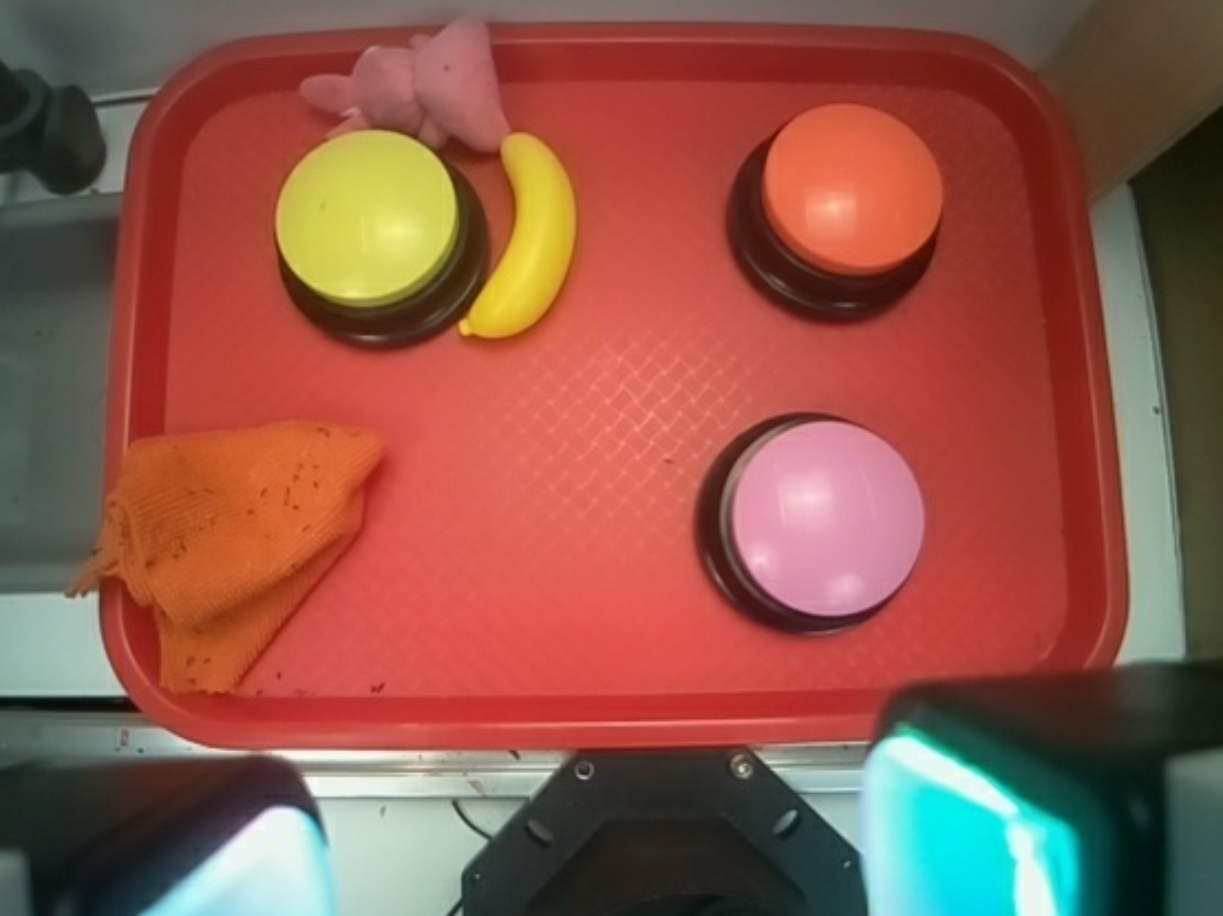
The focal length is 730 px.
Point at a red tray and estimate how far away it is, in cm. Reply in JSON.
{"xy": [590, 616], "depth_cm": 28.8}
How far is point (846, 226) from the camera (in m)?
0.275
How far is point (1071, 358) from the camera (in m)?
0.296
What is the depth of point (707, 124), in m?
0.309
